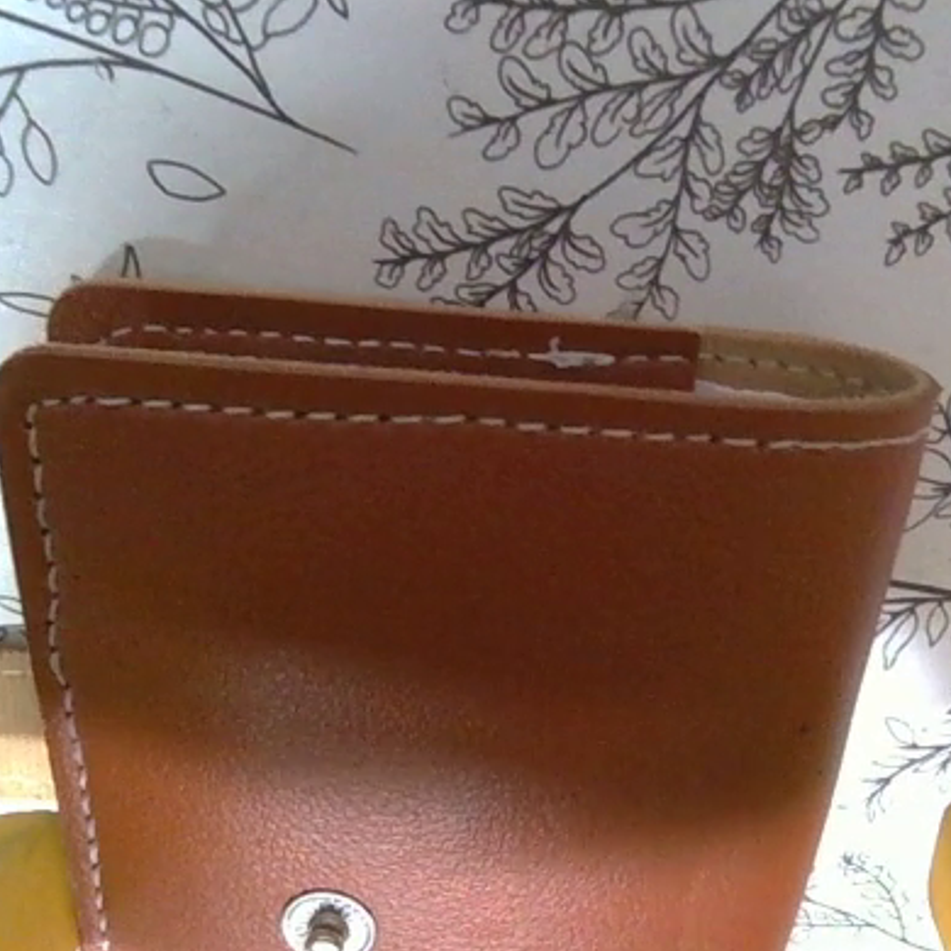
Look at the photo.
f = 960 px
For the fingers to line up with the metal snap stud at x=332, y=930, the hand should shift 0.017 m to the left.
